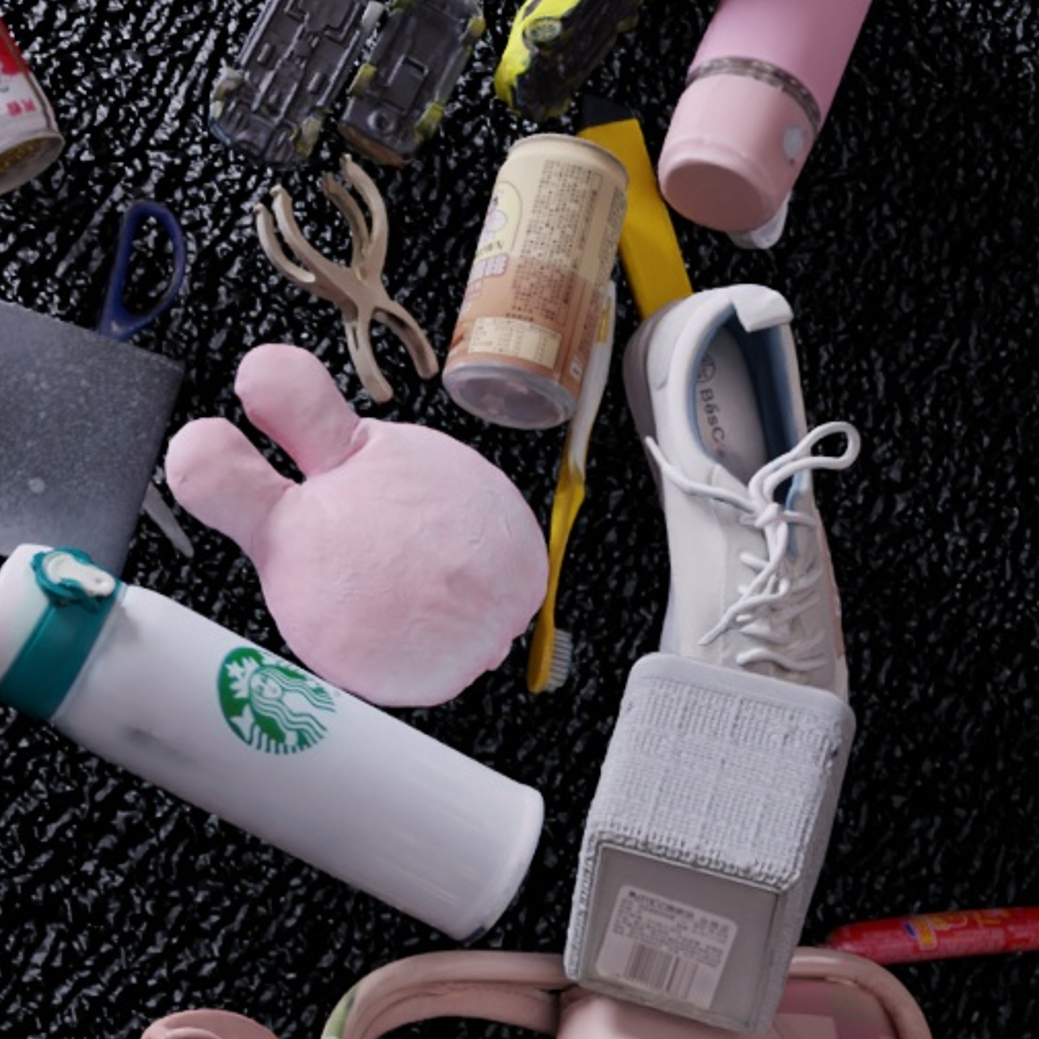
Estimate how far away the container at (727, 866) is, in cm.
71.4
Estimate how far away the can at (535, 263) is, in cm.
80.7
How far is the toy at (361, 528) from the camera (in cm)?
76.1
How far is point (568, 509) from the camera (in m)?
0.807
